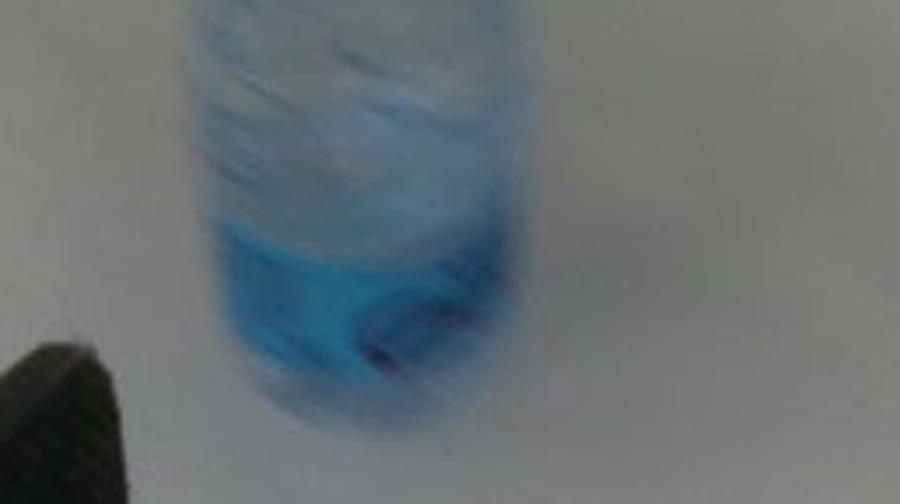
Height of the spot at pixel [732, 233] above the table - 0 mm
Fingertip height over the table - 190 mm
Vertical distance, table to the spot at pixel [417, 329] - 44 mm
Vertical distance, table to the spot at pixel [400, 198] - 78 mm
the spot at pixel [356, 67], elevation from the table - 108 mm
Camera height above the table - 292 mm
